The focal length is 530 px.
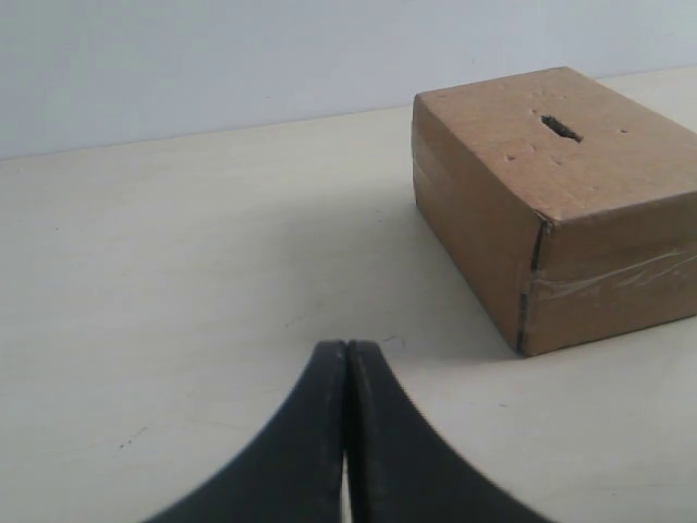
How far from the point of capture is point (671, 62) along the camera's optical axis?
0.701 m

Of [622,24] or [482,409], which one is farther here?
[622,24]

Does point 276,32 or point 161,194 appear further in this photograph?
point 276,32

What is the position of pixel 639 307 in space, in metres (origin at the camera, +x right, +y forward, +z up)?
(0.176, 0.324, -0.042)

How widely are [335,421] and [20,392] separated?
343 mm

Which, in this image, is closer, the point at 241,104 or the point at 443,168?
the point at 443,168

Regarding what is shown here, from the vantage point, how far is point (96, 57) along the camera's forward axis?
0.593m

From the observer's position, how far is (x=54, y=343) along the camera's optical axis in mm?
382

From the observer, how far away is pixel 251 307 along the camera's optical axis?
1.294 feet

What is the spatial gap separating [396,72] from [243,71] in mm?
184

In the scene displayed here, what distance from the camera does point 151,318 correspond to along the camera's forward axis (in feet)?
1.293

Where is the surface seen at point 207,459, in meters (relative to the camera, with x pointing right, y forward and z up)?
(-0.076, 0.296, -0.122)

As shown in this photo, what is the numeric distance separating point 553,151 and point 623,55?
46.0 cm

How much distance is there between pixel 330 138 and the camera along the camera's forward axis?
61.9 centimetres

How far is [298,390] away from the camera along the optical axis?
92mm

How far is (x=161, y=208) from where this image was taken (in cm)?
52.4

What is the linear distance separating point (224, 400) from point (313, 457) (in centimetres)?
27.3

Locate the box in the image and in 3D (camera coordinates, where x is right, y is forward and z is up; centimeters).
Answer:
(566, 208), at (11.2, 27.5, 1.5)
